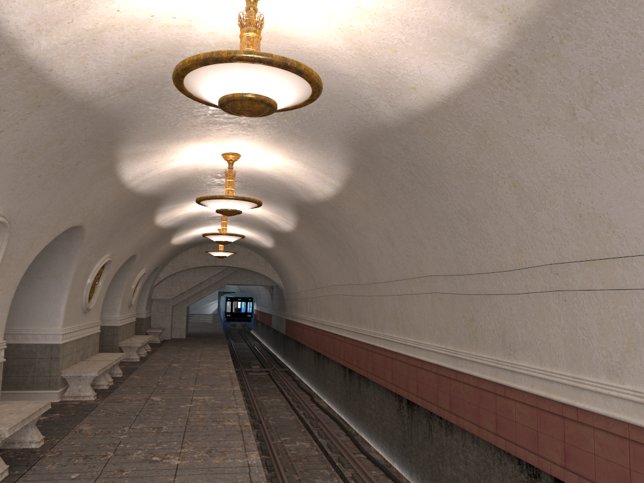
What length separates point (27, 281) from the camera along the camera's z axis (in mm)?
9452

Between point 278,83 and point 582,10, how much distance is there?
1.80 metres

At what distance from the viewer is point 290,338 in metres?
22.9

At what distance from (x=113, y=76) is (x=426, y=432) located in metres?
6.36

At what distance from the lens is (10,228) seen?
609 centimetres

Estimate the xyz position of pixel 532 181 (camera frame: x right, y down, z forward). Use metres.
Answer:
(1.73, -0.49, 4.57)

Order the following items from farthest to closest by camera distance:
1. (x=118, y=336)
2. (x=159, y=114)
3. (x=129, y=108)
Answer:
(x=118, y=336) → (x=159, y=114) → (x=129, y=108)

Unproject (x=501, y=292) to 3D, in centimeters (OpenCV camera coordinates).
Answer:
(187, 53, 580)

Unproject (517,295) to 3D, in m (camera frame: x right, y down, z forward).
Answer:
(1.93, 0.53, 5.51)

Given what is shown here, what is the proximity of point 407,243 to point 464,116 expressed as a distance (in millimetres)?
3352

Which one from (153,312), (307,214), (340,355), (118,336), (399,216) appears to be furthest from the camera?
(153,312)

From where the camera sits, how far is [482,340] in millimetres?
6366

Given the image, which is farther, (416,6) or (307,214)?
(307,214)

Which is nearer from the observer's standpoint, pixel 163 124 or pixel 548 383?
pixel 548 383

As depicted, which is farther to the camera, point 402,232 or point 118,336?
point 118,336

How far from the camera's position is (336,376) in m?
14.2

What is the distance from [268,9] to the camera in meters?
4.24

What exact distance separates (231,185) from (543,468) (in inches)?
221

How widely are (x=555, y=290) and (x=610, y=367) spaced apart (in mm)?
771

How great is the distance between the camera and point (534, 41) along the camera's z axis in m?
3.49

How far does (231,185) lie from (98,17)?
4.60m

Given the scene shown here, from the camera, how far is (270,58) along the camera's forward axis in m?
3.33

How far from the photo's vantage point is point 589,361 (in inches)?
179
